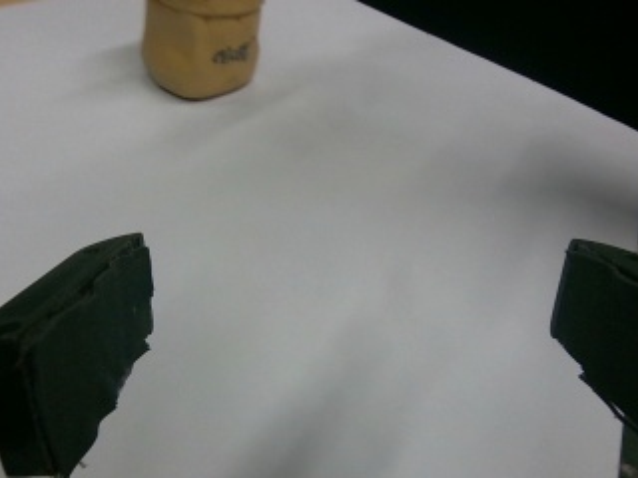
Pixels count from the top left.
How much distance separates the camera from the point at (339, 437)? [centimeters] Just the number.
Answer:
17.6
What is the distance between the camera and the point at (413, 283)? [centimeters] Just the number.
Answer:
24.0
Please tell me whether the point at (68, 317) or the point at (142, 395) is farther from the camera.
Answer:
point at (142, 395)
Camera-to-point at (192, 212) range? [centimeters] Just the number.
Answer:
24.0
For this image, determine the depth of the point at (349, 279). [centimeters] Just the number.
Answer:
23.2
